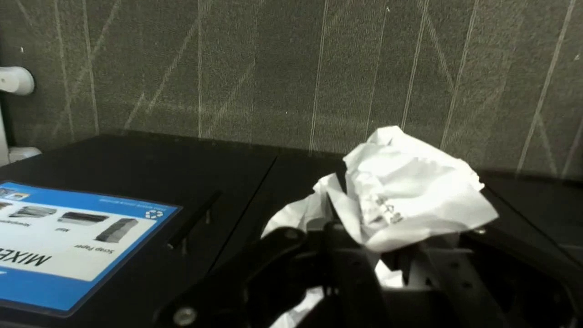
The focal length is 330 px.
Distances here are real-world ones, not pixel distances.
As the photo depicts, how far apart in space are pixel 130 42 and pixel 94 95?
0.19 m

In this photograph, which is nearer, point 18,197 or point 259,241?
point 259,241

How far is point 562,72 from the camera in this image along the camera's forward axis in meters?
0.79

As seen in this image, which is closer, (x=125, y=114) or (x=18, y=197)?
(x=18, y=197)

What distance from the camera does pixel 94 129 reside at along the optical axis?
97.4 cm

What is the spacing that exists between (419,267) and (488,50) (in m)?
0.87

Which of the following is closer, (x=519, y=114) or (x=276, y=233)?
(x=276, y=233)

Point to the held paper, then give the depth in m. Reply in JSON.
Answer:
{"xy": [410, 192], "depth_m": 0.128}

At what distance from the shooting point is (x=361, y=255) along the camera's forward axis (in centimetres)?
10.2

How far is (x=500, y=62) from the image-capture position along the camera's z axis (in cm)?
79.9

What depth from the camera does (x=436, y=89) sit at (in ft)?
2.73

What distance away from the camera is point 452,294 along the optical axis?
0.279 ft

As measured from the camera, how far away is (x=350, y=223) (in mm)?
130

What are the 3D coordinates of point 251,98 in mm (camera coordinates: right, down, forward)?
(-111, -181, 897)

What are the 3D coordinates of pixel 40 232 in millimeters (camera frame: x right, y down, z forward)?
(-299, 78, 396)

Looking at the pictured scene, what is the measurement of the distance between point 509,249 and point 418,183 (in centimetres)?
3.6

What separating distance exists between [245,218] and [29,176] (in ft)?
1.22

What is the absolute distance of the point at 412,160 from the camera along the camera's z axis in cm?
13.3
